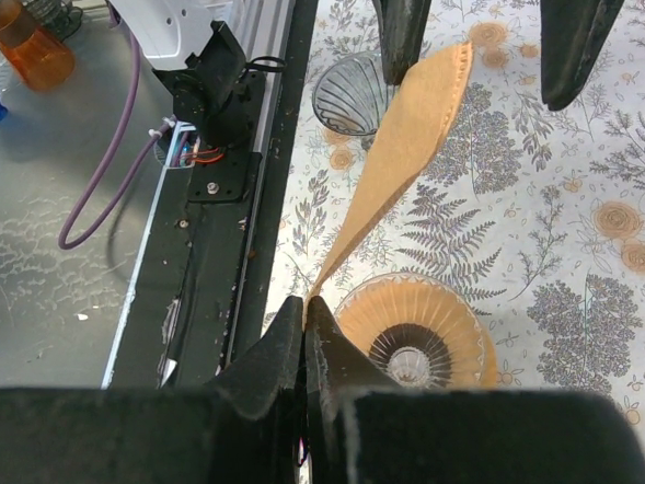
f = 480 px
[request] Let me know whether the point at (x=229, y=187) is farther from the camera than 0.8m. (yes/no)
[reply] No
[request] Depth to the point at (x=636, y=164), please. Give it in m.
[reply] Roughly 0.475m
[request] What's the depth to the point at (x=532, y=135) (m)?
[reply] Roughly 0.514m
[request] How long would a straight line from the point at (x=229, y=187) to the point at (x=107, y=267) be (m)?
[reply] Roughly 0.172m
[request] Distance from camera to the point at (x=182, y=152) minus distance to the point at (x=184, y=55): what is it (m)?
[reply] Roughly 0.162m
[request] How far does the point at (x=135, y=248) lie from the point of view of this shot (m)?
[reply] Roughly 0.553m
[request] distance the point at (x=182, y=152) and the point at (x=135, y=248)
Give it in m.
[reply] Roughly 0.138m
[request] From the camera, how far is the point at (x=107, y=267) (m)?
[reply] Roughly 0.548m
